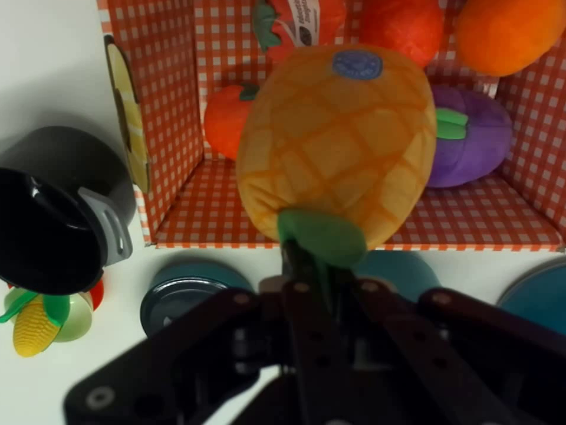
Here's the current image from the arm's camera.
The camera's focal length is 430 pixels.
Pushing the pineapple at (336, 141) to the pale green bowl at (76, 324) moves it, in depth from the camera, farther
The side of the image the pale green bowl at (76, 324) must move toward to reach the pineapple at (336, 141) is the right.
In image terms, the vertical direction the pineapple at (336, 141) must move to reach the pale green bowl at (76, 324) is down.
